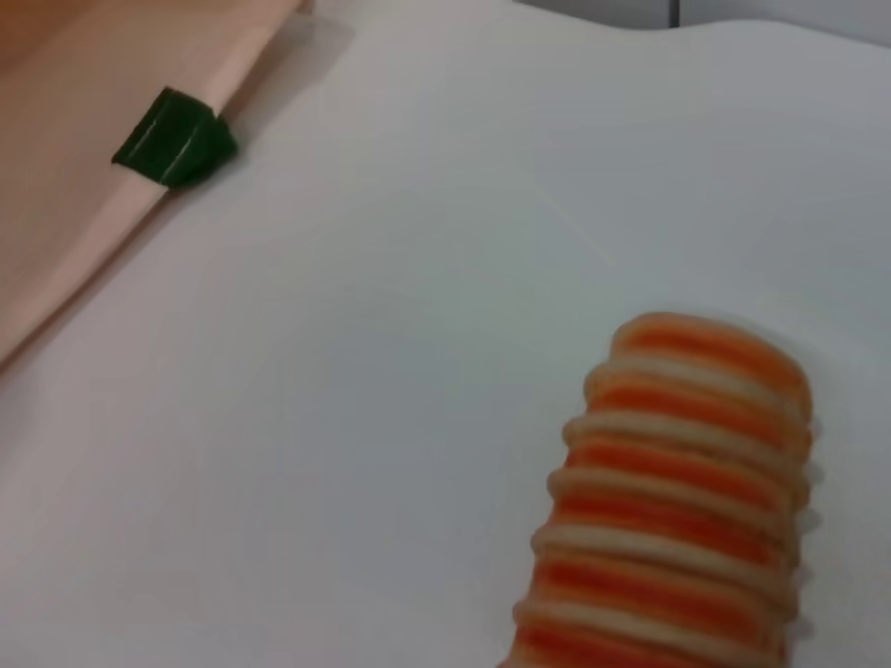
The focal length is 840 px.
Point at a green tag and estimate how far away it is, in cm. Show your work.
Location: (181, 142)
Opposite edges: (156, 179), (210, 107)
Apparent span = sqrt((210 - 156)^2 + (179 - 107)^2) = 90 px
True span ≈ 3.8 cm
Depth = focal length * true span / apparent span = 840 * 3.8 / 90 = 35.5 cm
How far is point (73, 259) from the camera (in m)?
0.34
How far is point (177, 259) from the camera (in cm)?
32.6
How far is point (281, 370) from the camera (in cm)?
28.7
